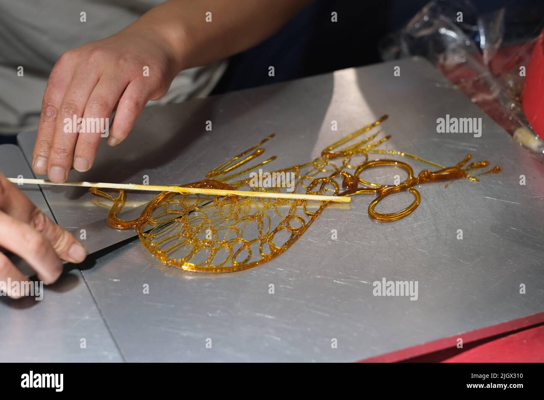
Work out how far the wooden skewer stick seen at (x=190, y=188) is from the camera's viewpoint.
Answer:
592 mm
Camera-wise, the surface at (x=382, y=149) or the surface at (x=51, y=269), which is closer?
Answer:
the surface at (x=51, y=269)
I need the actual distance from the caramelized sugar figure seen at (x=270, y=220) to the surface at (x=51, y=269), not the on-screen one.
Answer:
160 mm
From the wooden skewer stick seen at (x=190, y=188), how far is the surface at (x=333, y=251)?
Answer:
114 mm
